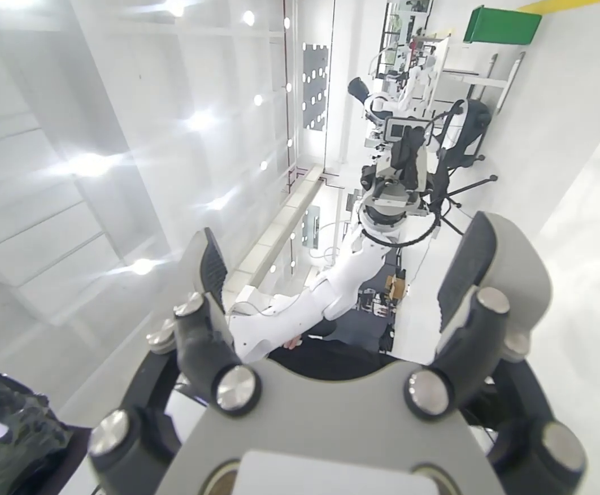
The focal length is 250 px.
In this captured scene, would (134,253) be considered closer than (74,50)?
No

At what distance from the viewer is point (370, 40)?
593.1 cm

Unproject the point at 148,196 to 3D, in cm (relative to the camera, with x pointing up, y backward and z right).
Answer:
(110.8, -558.2, -305.9)

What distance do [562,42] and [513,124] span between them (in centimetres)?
57.2

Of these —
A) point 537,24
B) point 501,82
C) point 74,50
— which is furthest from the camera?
point 74,50

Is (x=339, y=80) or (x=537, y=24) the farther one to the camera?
(x=339, y=80)

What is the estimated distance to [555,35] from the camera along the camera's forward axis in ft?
4.232

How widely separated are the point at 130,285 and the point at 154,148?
9.459 feet

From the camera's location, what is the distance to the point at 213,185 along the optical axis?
630.3cm

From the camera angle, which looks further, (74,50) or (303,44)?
(303,44)

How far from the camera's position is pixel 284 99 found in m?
7.034

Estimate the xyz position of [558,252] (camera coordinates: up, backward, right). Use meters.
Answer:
(-0.009, -0.354, 0.415)

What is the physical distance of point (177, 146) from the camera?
17.908 ft

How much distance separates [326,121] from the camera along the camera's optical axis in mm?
7307

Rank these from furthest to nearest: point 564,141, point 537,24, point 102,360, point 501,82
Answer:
1. point 102,360
2. point 501,82
3. point 537,24
4. point 564,141

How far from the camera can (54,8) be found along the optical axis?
3754mm

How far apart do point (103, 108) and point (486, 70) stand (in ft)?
19.443

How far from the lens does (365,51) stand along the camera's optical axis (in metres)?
6.101

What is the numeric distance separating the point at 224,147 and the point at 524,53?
19.404 ft

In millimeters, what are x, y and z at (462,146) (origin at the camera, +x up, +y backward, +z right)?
(1030, -2237, 1673)

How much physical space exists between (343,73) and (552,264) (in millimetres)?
8088

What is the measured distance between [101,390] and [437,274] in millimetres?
6895

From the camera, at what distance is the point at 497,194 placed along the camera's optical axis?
71.18 inches
